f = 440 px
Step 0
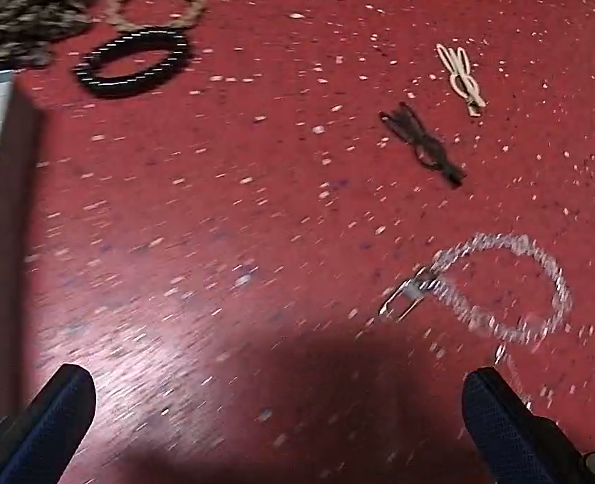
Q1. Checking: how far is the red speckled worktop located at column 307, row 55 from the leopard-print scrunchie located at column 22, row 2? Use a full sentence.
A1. The actual distance between the red speckled worktop located at column 307, row 55 and the leopard-print scrunchie located at column 22, row 2 is close to 16.8 centimetres.

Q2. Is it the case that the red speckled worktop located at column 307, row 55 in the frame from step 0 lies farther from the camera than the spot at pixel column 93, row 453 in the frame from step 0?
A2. Yes

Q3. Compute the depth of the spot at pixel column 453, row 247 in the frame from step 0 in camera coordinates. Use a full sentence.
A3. The spot at pixel column 453, row 247 in the frame from step 0 appears at a camera distance of 20.4 centimetres.

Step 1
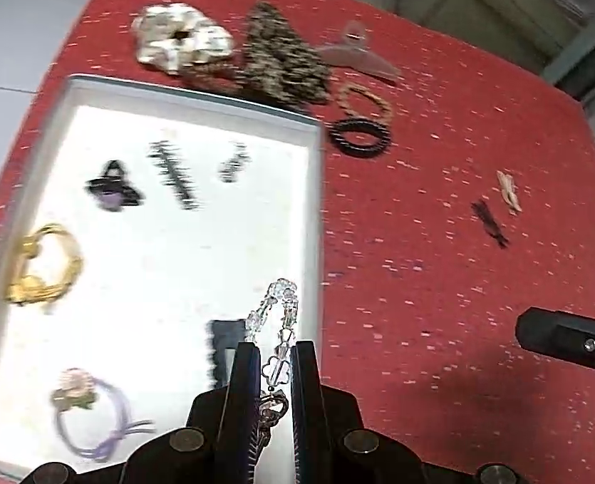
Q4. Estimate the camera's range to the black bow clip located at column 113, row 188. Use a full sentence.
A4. From the lens, the black bow clip located at column 113, row 188 is about 28.4 centimetres away.

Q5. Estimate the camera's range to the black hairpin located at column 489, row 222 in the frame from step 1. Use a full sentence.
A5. The estimated depth of the black hairpin located at column 489, row 222 in the frame from step 1 from the camera is 42.2 centimetres.

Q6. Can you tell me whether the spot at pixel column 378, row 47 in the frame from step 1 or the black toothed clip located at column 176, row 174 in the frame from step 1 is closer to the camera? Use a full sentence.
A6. Comparing how far the spot at pixel column 378, row 47 in the frame from step 1 and the black toothed clip located at column 176, row 174 in the frame from step 1 are from the camera, the nearer is the black toothed clip located at column 176, row 174 in the frame from step 1.

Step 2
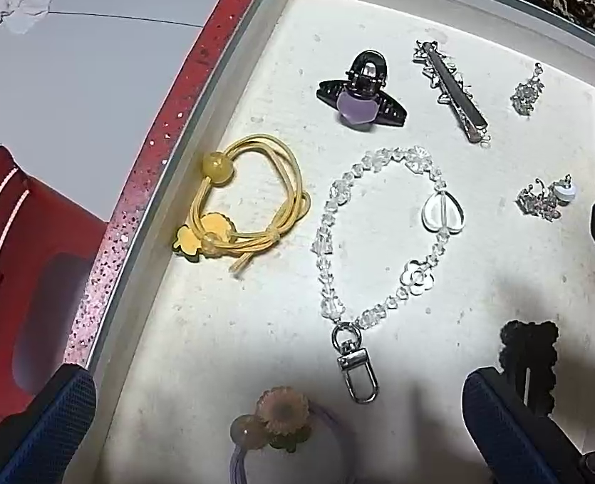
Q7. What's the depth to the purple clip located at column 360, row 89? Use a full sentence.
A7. The purple clip located at column 360, row 89 lies at roughly 18.2 centimetres from the camera.

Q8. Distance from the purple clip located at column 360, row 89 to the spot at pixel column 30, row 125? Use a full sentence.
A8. Measured point to point, the spot at pixel column 30, row 125 and the purple clip located at column 360, row 89 are 93.9 centimetres apart.

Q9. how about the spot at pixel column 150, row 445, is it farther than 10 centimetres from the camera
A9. Yes

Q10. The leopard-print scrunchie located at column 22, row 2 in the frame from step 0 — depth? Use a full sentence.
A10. Relative to the camera, the leopard-print scrunchie located at column 22, row 2 in the frame from step 0 sits at a depth of 18.2 centimetres.

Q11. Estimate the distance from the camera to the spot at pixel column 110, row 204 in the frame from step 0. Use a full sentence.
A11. The distance between the lens and the spot at pixel column 110, row 204 in the frame from step 0 is 18.7 centimetres.

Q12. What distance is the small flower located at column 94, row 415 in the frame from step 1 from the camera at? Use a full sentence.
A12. The distance from the camera to the small flower located at column 94, row 415 in the frame from step 1 is 23.8 centimetres.

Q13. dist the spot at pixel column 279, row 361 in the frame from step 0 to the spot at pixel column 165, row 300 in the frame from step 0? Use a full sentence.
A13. A straight line from the spot at pixel column 279, row 361 in the frame from step 0 to the spot at pixel column 165, row 300 in the frame from step 0 would be 5.4 centimetres long.

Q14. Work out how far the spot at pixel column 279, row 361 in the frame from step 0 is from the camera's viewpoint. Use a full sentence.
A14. The spot at pixel column 279, row 361 in the frame from step 0 is at a depth of 17.6 centimetres.

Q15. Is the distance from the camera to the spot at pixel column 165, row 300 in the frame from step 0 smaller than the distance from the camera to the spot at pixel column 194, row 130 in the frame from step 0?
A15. Yes

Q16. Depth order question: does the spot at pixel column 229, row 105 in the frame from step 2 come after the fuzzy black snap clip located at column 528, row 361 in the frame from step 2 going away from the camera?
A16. Yes

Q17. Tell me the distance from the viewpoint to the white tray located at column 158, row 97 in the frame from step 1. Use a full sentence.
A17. The white tray located at column 158, row 97 in the frame from step 1 sits 32.5 centimetres from the camera.

